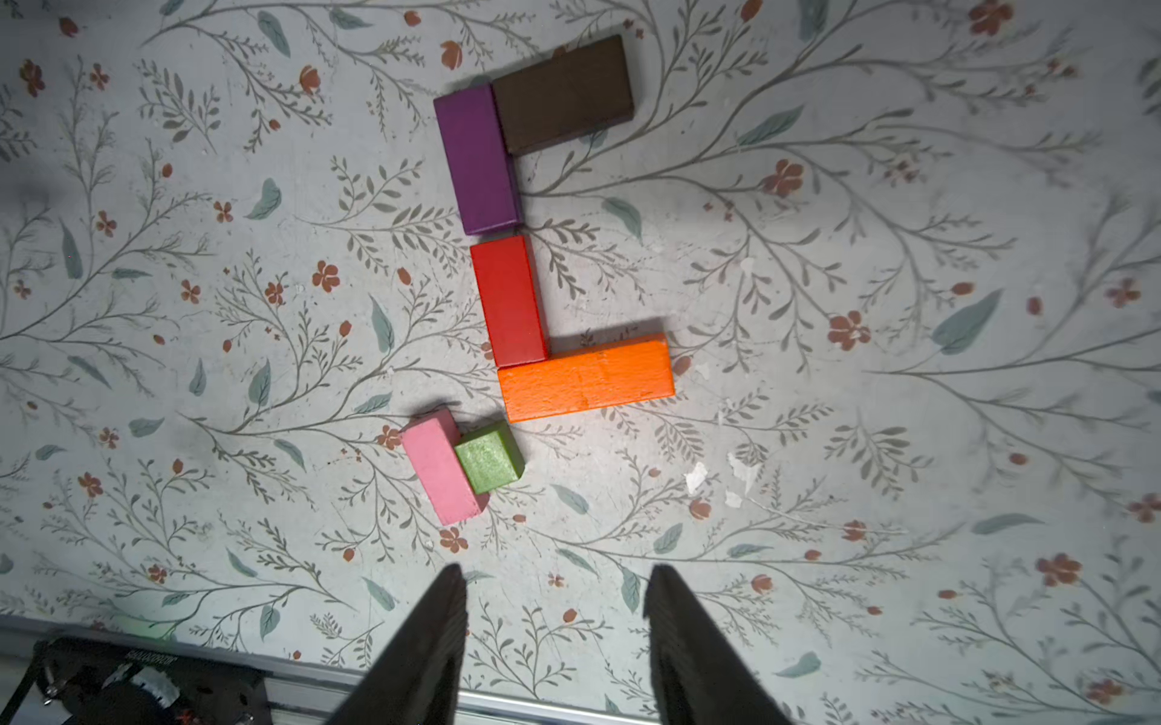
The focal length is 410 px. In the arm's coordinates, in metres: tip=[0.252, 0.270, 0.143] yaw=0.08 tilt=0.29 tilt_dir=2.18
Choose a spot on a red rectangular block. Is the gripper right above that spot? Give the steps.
Red rectangular block: pixel (502, 260)
Going straight down, the gripper lands at: (601, 408)
Error right in the image ~ -0.051 m
Error up in the image ~ 0.069 m
Image right, in the arm's axes = (cos(yaw), sin(yaw)) = (cos(0.08), sin(0.08)) = (0.997, 0.080)
Image up, in the arm's axes = (-sin(yaw), cos(yaw)) = (-0.080, 0.997)
Move = error right * image right + error up * image up = -0.051 * (0.997, 0.080) + 0.069 * (-0.080, 0.997) = (-0.056, 0.065) m
New position = tip + move = (0.252, 0.270) + (-0.056, 0.065) = (0.196, 0.335) m
Length of the move = sqrt((-0.056)**2 + 0.065**2) = 0.086 m
Lined up (within 0.02 m)? 0.086 >= 0.02, so no
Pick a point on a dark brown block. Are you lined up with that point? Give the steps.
Dark brown block: pixel (562, 99)
Going straight down, the gripper lands at: (601, 408)
Error right in the image ~ -0.020 m
Error up in the image ~ 0.135 m
Image right, in the arm's axes = (cos(yaw), sin(yaw)) = (cos(0.08), sin(0.08)) = (0.997, 0.080)
Image up, in the arm's axes = (-sin(yaw), cos(yaw)) = (-0.080, 0.997)
Move = error right * image right + error up * image up = -0.020 * (0.997, 0.080) + 0.135 * (-0.080, 0.997) = (-0.031, 0.133) m
New position = tip + move = (0.252, 0.270) + (-0.031, 0.133) = (0.221, 0.403) m
Length of the move = sqrt((-0.031)**2 + 0.133**2) = 0.137 m
Lined up (within 0.02 m)? 0.137 >= 0.02, so no
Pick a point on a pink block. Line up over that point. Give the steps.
Pink block: pixel (429, 436)
Going straight down, the gripper lands at: (601, 408)
Error right in the image ~ -0.096 m
Error up in the image ~ -0.021 m
Image right, in the arm's axes = (cos(yaw), sin(yaw)) = (cos(0.08), sin(0.08)) = (0.997, 0.080)
Image up, in the arm's axes = (-sin(yaw), cos(yaw)) = (-0.080, 0.997)
Move = error right * image right + error up * image up = -0.096 * (0.997, 0.080) + (-0.021) * (-0.080, 0.997) = (-0.094, -0.029) m
New position = tip + move = (0.252, 0.270) + (-0.094, -0.029) = (0.158, 0.241) m
Length of the move = sqrt((-0.094)**2 + (-0.029)**2) = 0.098 m
Lined up to begin with (within 0.02 m)? 0.098 >= 0.02, so no
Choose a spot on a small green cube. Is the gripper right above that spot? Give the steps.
Small green cube: pixel (490, 457)
Going straight down, the gripper lands at: (601, 408)
Error right in the image ~ -0.062 m
Error up in the image ~ -0.031 m
Image right, in the arm's axes = (cos(yaw), sin(yaw)) = (cos(0.08), sin(0.08)) = (0.997, 0.080)
Image up, in the arm's axes = (-sin(yaw), cos(yaw)) = (-0.080, 0.997)
Move = error right * image right + error up * image up = -0.062 * (0.997, 0.080) + (-0.031) * (-0.080, 0.997) = (-0.059, -0.036) m
New position = tip + move = (0.252, 0.270) + (-0.059, -0.036) = (0.193, 0.234) m
Length of the move = sqrt((-0.059)**2 + (-0.036)**2) = 0.069 m
Lined up (within 0.02 m)? 0.069 >= 0.02, so no
